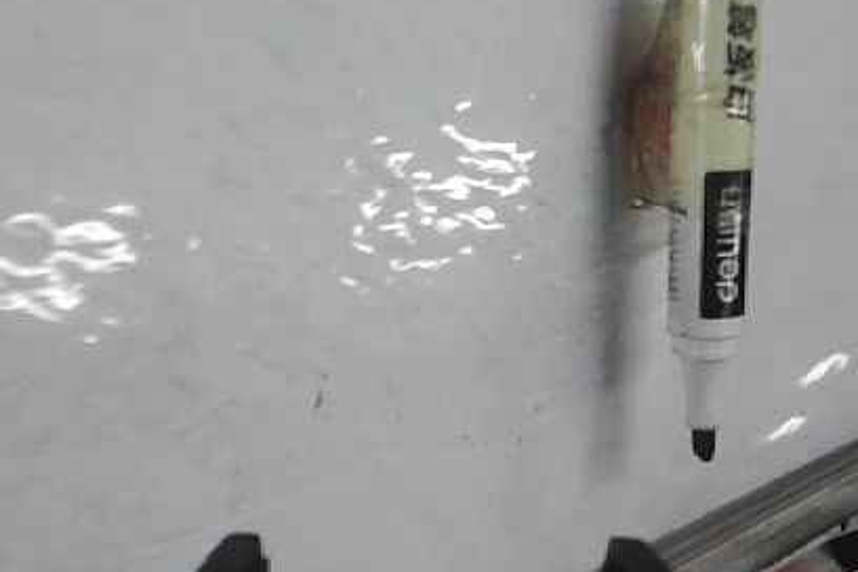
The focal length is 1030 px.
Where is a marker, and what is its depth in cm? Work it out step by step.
Location: (692, 106)
Edges: (633, 152), (751, 158)
Span in the image = √((751 − 633)² + (158 − 152)²) = 118 px
True span ≈ 2.4 cm
Depth = focal length × true span ÷ span in the image = 1030 × 2.4 ÷ 118 = 20.9 cm
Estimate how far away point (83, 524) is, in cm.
16.8
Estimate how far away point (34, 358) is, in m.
0.158
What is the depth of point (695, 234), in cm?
20.8
